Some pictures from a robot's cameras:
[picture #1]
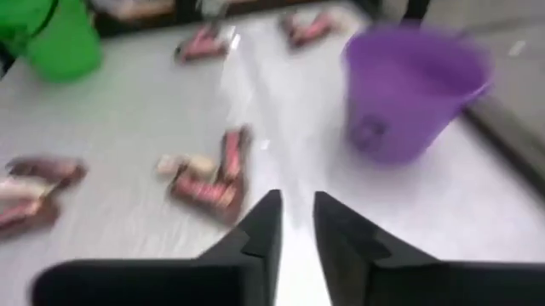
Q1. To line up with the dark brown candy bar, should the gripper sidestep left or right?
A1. left

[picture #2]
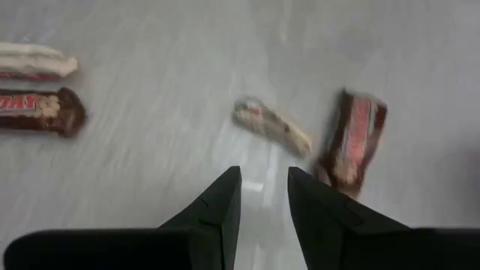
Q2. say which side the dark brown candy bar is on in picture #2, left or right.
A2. right

